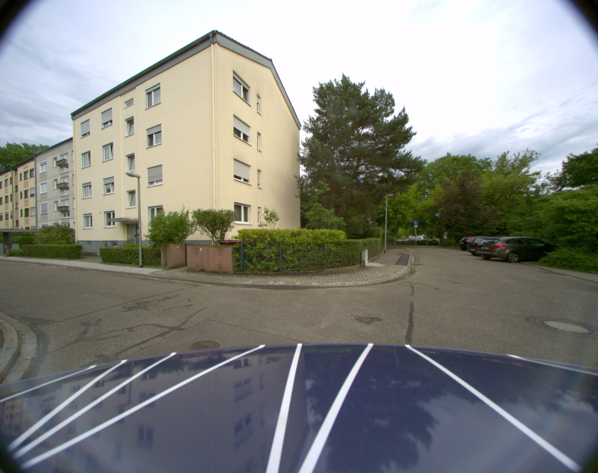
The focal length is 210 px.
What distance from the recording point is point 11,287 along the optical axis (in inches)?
290

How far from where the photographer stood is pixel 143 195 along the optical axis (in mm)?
15152

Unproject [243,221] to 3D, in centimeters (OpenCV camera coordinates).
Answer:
(-388, -121, 1446)

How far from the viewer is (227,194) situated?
12665 millimetres

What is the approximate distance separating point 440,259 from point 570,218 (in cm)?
600

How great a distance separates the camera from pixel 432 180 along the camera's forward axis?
43192 millimetres

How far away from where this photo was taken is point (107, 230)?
1743 centimetres

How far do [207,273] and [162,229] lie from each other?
12.5 ft

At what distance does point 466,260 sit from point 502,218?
17498mm

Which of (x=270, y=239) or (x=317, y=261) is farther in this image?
(x=270, y=239)

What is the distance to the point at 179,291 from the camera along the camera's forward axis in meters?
6.62

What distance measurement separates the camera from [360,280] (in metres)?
7.65

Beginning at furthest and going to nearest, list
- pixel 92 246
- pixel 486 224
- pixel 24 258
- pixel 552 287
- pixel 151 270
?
pixel 486 224, pixel 24 258, pixel 92 246, pixel 151 270, pixel 552 287

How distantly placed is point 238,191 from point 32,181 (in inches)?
1513

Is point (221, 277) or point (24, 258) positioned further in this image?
point (24, 258)

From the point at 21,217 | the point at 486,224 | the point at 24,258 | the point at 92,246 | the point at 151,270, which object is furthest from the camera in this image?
the point at 21,217

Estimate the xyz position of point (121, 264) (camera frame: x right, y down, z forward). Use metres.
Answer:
(-9.51, 1.36, 11.16)

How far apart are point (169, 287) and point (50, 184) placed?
35.7m

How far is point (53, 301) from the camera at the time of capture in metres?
5.67

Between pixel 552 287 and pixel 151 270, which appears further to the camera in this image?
pixel 151 270

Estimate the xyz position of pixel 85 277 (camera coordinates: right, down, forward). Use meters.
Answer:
(-9.27, 1.68, 9.09)

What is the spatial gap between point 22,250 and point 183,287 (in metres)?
25.9

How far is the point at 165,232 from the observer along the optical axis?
994 cm
